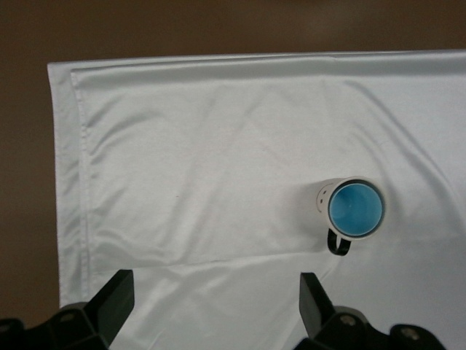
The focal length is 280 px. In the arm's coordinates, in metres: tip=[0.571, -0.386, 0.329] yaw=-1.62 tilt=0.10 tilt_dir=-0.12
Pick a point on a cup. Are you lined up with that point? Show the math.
Cup: pixel (350, 202)
Going straight down, the gripper lands at: (228, 216)
Error right in the image ≈ 0.209 m
Error up in the image ≈ 0.021 m
Image right, in the arm's axes = (cos(yaw), sin(yaw)) = (cos(-1.62), sin(-1.62)) = (-0.049, -0.999)
Image up, in the arm's axes = (-sin(yaw), cos(yaw)) = (0.999, -0.049)
Move = error right × image right + error up × image up = 0.209 × (-0.049, -0.999) + 0.021 × (0.999, -0.049) = (0.011, -0.210) m
New position = tip + move = (0.571, -0.386) + (0.011, -0.210) = (0.582, -0.596) m
Distance to move = √(0.011² + (-0.210)²) = 0.210 m
Lined up (within 0.02 m)? 0.210 ≥ 0.02, so no
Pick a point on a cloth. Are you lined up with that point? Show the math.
Cloth: pixel (193, 160)
Going straight down, the gripper lands at: (228, 216)
Error right in the image ≈ -0.060 m
Error up in the image ≈ 0.098 m
Image right, in the arm's axes = (cos(yaw), sin(yaw)) = (cos(-1.62), sin(-1.62)) = (-0.049, -0.999)
Image up, in the arm's axes = (-sin(yaw), cos(yaw)) = (0.999, -0.049)
Move = error right × image right + error up × image up = -0.060 × (-0.049, -0.999) + 0.098 × (0.999, -0.049) = (0.101, 0.055) m
New position = tip + move = (0.571, -0.386) + (0.101, 0.055) = (0.672, -0.331) m
Distance to move = √(0.101² + 0.055²) = 0.115 m
Lined up (within 0.02 m)? 0.115 ≥ 0.02, so no
